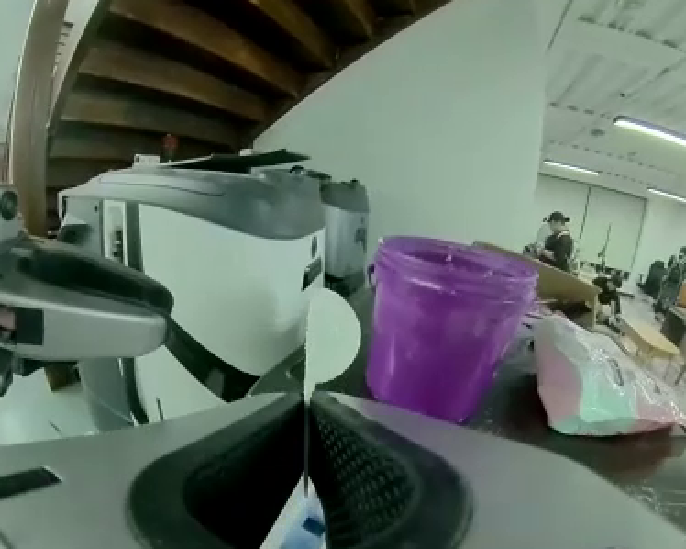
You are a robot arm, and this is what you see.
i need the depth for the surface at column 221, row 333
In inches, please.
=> 19.3 inches
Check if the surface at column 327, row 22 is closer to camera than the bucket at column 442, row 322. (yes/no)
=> no
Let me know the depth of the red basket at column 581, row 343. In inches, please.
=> There isn't a red basket in this view.
